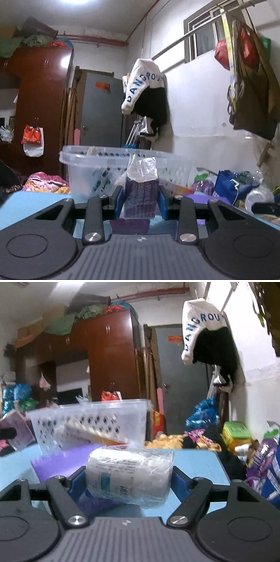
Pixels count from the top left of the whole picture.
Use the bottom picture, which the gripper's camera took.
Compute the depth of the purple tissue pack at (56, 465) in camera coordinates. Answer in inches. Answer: Approximately 7.2 inches.
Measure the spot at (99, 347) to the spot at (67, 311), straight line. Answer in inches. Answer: I'd say 46.7 inches.
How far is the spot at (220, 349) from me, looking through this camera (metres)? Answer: Looks like 1.174 metres.
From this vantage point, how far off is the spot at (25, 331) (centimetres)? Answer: I'd say 275.5 centimetres.
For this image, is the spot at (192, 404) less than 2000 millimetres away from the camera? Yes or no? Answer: No.
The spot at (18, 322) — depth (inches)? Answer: 114.8 inches from the camera.
